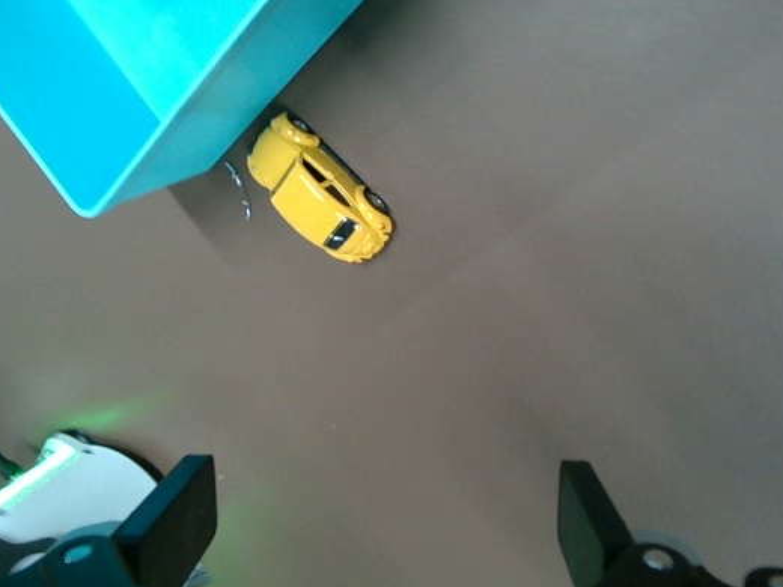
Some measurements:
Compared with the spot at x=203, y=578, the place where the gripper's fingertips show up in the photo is higher.
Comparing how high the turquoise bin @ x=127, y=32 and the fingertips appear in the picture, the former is higher.
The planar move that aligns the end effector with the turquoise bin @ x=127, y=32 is 0.199 m to the left and 0.208 m up.
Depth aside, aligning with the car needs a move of 0.056 m to the left and 0.095 m up.
